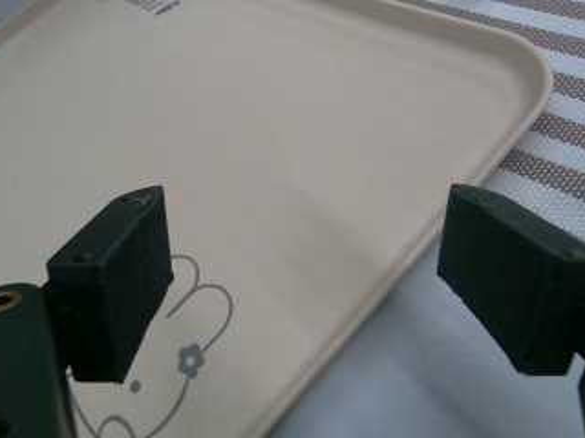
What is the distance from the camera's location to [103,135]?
0.741 feet

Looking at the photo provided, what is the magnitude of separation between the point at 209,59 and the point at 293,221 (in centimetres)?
13.1

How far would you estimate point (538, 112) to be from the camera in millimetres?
151

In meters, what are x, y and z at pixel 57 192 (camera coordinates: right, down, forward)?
(-0.129, -0.015, 0.211)

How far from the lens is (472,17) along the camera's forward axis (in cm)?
20.2

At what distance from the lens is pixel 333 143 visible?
180mm

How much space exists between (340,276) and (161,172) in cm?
10.9

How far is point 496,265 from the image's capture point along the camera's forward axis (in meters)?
0.09

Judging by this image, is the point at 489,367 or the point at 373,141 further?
the point at 373,141

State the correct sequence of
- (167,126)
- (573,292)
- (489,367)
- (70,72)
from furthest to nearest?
(70,72) → (167,126) → (489,367) → (573,292)

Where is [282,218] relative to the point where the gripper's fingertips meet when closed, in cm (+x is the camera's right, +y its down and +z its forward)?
(-0.9, -0.9, 5.4)

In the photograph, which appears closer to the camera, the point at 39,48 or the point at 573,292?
the point at 573,292

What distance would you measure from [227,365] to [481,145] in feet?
0.42

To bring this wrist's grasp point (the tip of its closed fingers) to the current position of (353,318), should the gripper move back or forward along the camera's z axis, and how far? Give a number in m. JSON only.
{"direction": "forward", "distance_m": 0.023}

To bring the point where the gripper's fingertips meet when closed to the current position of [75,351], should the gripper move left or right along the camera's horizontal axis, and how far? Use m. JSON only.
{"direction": "left", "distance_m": 0.045}

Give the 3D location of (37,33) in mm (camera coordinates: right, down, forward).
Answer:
(-210, -153, 315)

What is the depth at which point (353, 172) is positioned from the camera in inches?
6.67

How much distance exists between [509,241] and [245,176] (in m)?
0.12

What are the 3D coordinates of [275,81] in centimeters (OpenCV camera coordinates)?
(-0.9, -7.3, 21.1)

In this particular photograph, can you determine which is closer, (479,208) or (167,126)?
(479,208)

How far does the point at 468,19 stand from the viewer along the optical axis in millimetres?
202

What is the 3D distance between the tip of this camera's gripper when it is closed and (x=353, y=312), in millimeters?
40

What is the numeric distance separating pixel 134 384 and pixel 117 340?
85 millimetres

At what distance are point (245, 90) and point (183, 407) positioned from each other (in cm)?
15.7

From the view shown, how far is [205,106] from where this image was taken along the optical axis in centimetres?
21.5

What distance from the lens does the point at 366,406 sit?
125mm

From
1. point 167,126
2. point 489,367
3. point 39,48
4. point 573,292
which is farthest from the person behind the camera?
point 39,48
